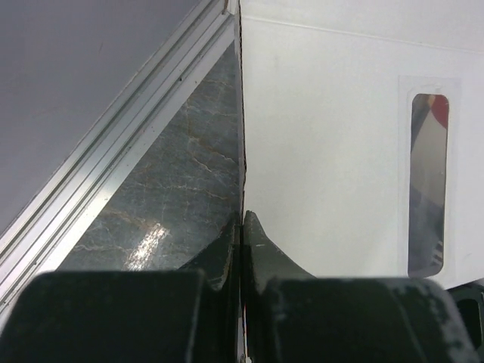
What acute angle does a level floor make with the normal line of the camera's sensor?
approx. 78°

